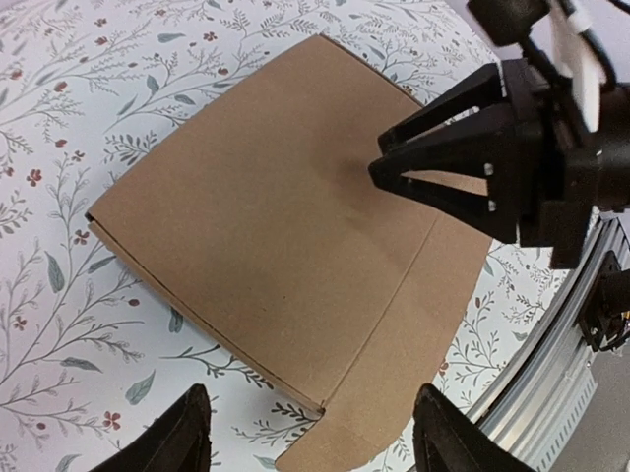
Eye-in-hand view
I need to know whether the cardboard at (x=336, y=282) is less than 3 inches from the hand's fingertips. No
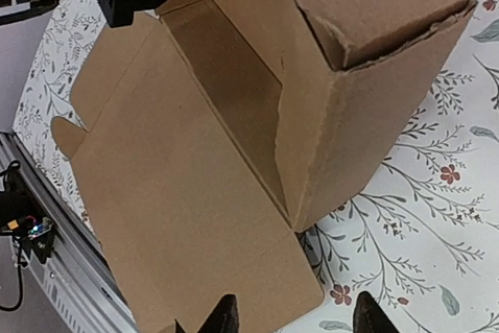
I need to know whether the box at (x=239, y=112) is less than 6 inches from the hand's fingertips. No
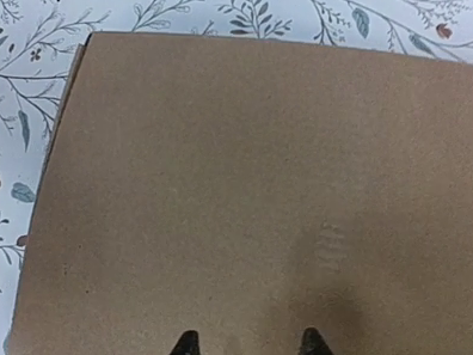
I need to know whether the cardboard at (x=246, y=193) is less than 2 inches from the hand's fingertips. No
